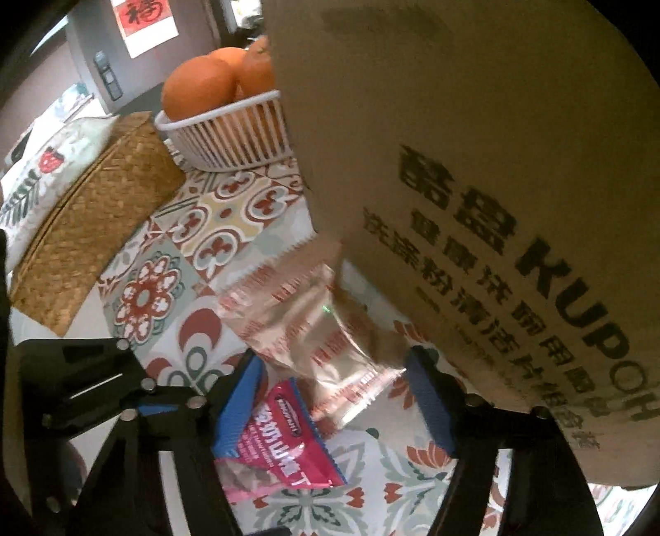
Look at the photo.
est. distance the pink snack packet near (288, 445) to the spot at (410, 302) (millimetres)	82
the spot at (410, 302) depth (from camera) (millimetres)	110
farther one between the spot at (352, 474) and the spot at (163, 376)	spot at (163, 376)
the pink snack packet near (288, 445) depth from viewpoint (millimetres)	90
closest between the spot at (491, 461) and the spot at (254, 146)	spot at (491, 461)
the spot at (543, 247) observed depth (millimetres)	38
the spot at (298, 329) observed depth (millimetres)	101
